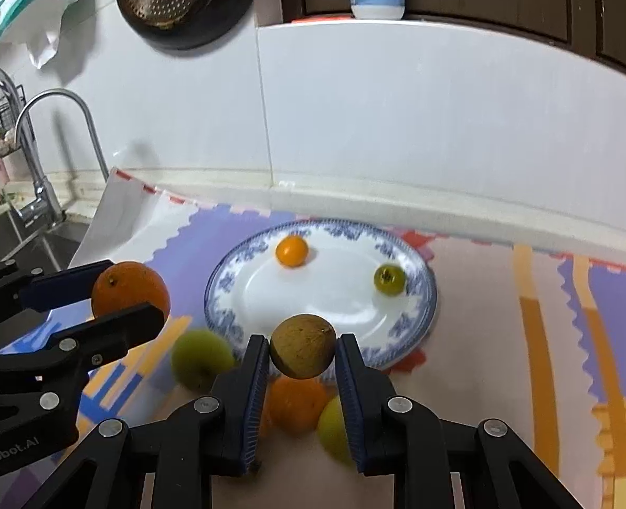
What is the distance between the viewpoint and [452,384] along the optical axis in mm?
219

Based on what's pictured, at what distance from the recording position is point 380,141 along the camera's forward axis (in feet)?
1.109

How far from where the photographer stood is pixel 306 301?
299mm

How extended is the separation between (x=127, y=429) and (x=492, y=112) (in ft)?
1.199

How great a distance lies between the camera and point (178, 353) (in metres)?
0.208

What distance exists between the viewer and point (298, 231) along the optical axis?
0.381 meters

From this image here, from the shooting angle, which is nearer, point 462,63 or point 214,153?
point 462,63

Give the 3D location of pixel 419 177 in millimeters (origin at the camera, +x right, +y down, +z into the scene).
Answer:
(121, -87, 347)

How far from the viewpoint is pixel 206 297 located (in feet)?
0.960

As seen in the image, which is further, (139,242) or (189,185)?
(189,185)

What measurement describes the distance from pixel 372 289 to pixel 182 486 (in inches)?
10.75

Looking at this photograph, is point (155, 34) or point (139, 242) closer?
point (155, 34)

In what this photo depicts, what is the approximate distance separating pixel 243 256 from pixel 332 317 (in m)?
0.126

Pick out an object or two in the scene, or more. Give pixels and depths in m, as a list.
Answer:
- smaller brownish-green round fruit [303,345]: 0.114 m

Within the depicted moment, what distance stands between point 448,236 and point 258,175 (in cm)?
25.2

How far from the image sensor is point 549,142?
263 mm

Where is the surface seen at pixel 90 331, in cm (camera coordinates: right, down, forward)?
(-8.6, 3.0, 10.1)

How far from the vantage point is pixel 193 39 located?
11.93 inches
